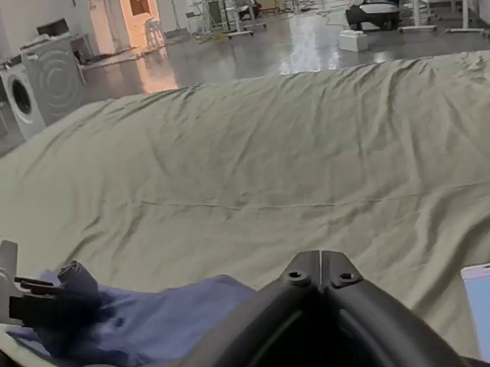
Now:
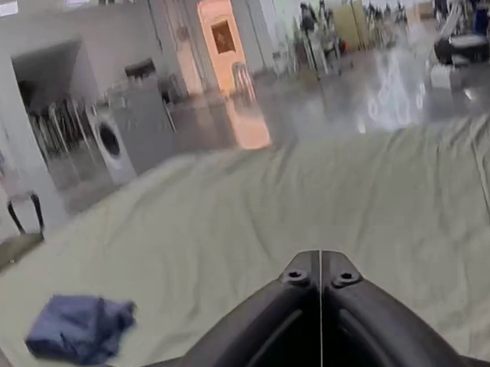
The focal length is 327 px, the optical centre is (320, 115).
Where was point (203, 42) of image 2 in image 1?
[117, 1]
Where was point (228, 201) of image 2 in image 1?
[132, 135]
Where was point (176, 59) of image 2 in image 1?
[90, 17]
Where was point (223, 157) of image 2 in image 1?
[131, 101]
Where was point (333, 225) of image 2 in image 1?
[222, 146]
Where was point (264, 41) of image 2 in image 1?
[179, 1]
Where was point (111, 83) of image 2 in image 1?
[24, 42]
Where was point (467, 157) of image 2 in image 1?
[349, 95]
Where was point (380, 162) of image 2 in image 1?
[270, 99]
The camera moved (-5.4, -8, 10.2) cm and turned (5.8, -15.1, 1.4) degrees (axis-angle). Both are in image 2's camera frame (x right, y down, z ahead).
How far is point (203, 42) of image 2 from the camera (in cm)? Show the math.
In image 1: (117, 1)
Lens distortion: too large to triangulate
Depth by eye ≈ 770.1 cm
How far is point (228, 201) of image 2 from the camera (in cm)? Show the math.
In image 1: (132, 135)
Lens distortion: too large to triangulate
Depth by eye ≈ 90.2 cm
